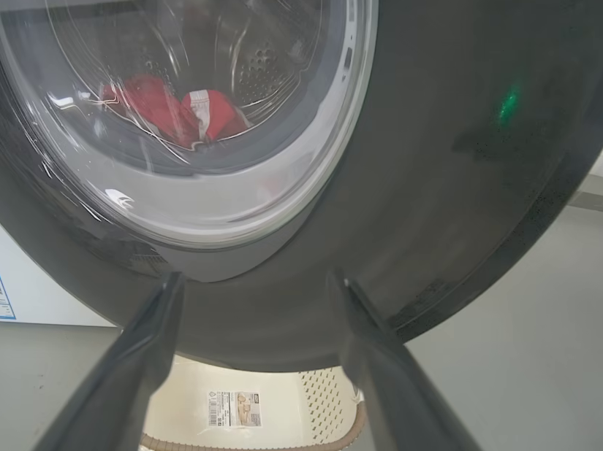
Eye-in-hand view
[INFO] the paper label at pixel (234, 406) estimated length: 3 in
